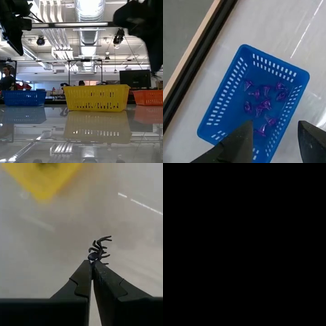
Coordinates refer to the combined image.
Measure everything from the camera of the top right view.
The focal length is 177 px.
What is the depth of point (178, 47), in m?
1.23
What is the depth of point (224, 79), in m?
0.26
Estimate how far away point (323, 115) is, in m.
0.30
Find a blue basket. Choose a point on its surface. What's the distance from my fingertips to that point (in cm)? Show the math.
Where the fingertips would meet: at (276, 128), depth ~ 11.0 cm
Blue basket: at (226, 113), depth ~ 30.5 cm
Forward = object depth - fingertip depth = 30.5 - 11.0 = 19.5 cm
Right of the fingertips ~ -6.7 cm
Down from the fingertips ~ 0.8 cm
Distance = sqrt(forward**2 + right**2 + down**2) = sqrt(19.5**2 + (-6.7)**2 + 0.8**2) = 20.6 cm
